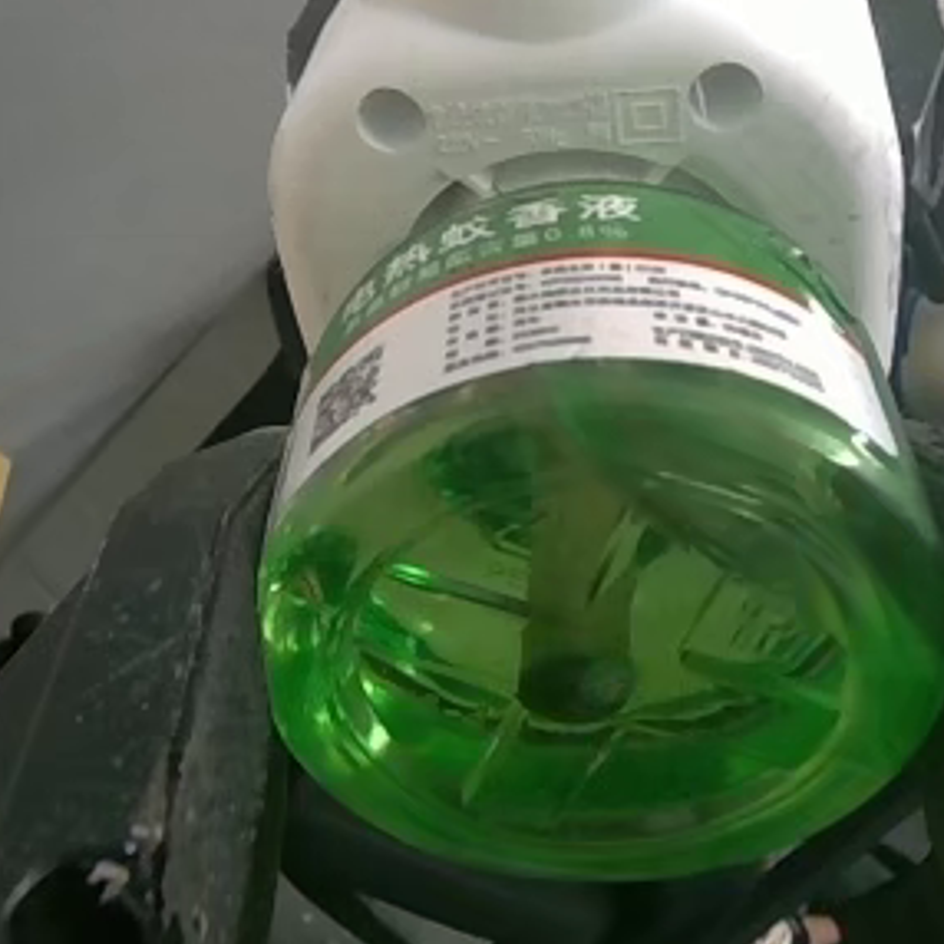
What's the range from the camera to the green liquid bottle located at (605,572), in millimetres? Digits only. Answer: 77
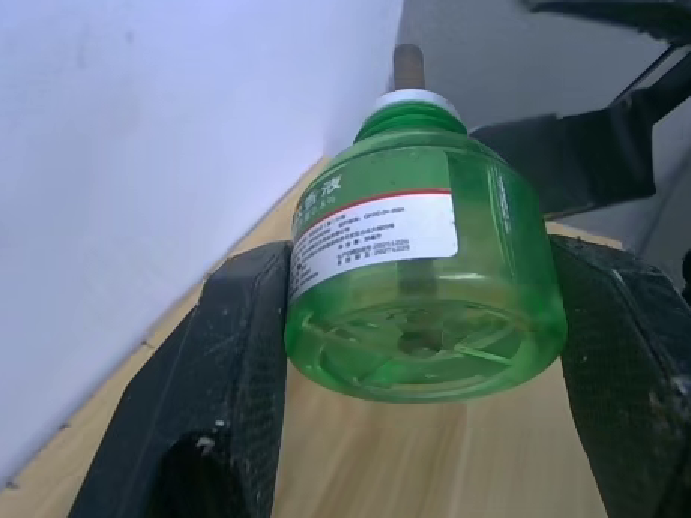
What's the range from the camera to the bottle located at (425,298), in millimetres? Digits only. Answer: 74
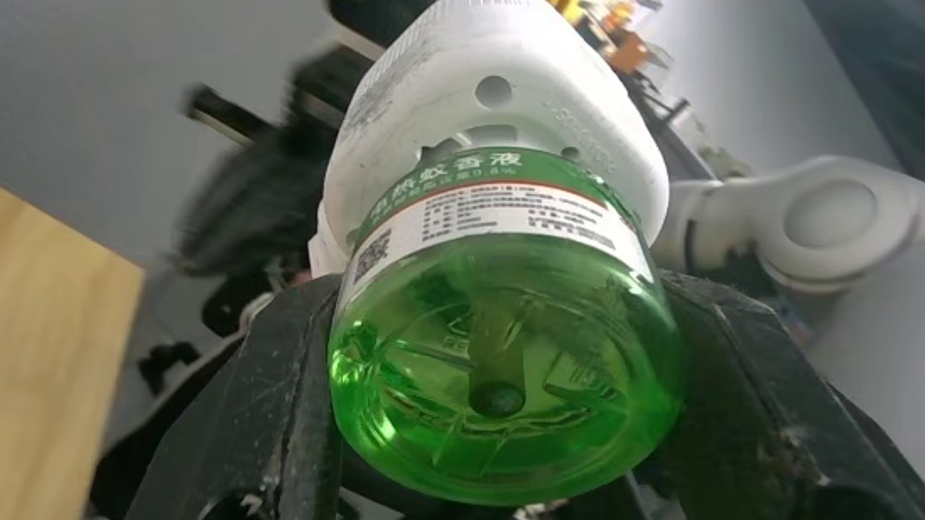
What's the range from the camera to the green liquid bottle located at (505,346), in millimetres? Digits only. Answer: 77
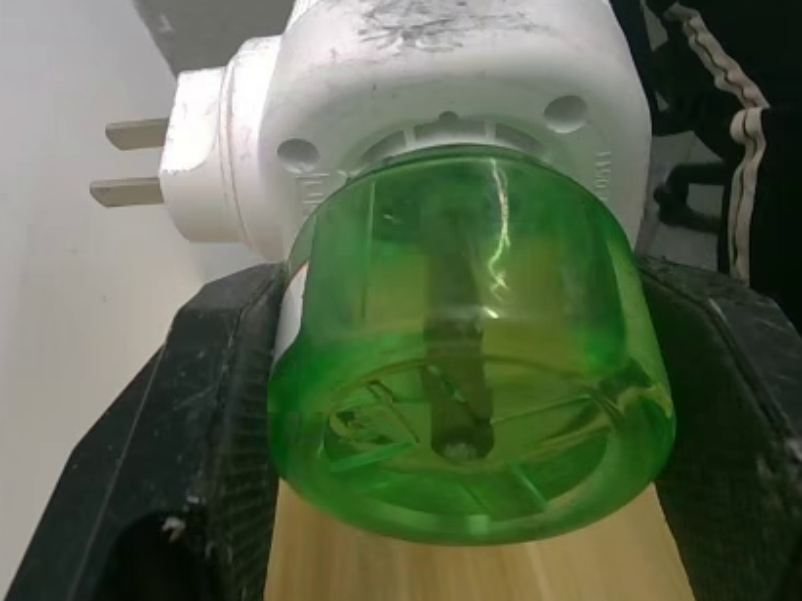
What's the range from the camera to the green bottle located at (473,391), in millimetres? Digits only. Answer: 73
